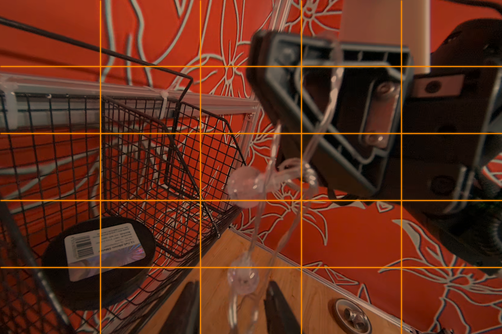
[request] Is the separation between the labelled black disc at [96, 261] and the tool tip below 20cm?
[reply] yep
